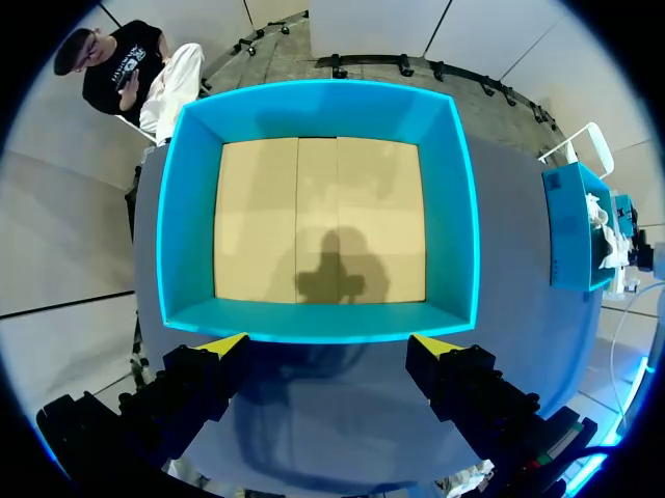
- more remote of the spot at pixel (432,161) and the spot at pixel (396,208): the spot at pixel (396,208)
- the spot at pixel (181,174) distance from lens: 23.2 cm
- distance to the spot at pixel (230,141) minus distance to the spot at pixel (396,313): 5.3 cm
